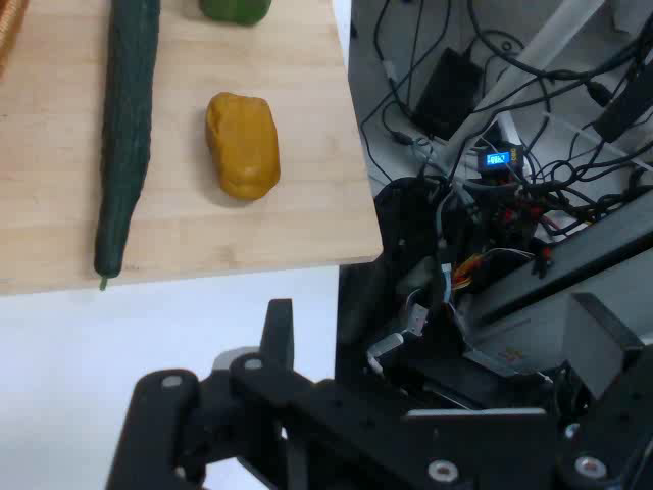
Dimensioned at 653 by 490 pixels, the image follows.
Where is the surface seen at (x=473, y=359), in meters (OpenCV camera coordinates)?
(0.207, 0.164, 0.876)

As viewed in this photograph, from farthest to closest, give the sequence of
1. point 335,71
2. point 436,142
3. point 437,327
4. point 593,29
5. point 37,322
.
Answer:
point 593,29, point 436,142, point 437,327, point 335,71, point 37,322

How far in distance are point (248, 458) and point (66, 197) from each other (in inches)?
15.48

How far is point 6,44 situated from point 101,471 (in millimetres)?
302

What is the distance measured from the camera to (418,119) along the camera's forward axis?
53.96 inches

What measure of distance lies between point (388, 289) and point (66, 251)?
2.008ft

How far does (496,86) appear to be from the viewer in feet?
3.282

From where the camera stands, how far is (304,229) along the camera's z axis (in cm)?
52.2

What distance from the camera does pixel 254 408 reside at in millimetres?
131

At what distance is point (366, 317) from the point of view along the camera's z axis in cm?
97.3

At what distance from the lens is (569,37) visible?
0.871m

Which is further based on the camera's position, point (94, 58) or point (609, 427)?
point (94, 58)

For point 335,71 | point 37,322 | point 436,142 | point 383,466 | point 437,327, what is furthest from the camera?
point 436,142

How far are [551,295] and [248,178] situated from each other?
0.437 meters

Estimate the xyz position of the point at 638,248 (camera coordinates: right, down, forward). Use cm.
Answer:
(32.5, 0.5, 65.2)

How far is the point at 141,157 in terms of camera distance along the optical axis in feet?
1.548

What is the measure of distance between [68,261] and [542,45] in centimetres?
72.8

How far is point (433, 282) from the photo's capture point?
894 mm

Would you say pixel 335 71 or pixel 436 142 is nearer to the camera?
pixel 335 71

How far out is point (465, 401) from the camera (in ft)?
2.846

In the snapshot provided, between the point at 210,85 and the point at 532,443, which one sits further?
the point at 210,85

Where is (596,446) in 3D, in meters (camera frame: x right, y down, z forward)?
(0.043, 0.033, 0.100)

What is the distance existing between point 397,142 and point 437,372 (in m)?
0.650
